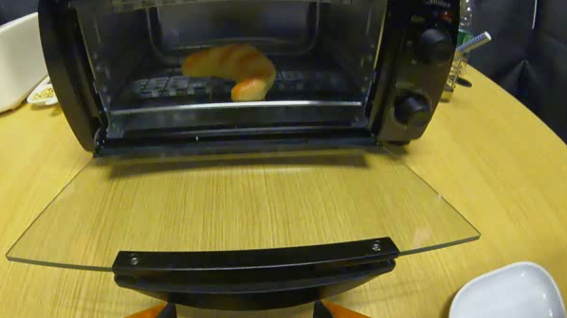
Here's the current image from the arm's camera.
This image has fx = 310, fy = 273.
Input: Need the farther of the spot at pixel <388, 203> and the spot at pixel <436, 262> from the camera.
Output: The spot at pixel <388, 203>.
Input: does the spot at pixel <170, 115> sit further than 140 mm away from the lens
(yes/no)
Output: Yes.
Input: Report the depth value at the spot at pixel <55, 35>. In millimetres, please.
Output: Around 159 mm.
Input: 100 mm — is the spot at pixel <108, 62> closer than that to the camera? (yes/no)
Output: No.
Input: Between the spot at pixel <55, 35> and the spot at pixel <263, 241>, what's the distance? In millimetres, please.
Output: Around 233 mm.
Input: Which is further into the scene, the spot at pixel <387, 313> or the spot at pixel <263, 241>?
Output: The spot at pixel <263, 241>.
